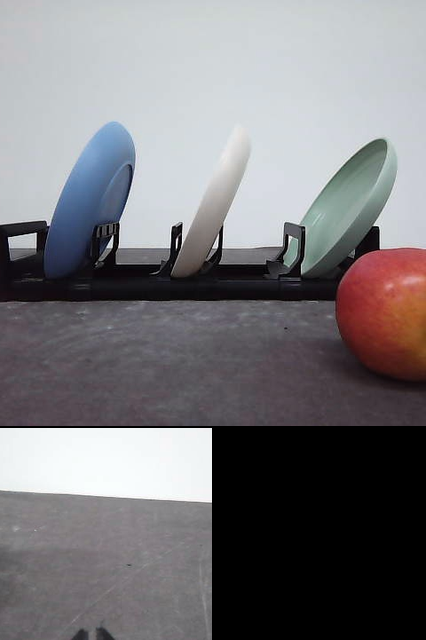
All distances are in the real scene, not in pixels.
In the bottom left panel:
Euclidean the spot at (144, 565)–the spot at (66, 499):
0.29 m.
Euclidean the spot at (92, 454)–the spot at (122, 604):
0.39 m.
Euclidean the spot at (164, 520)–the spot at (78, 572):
0.25 m.
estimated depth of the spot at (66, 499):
0.70 m.
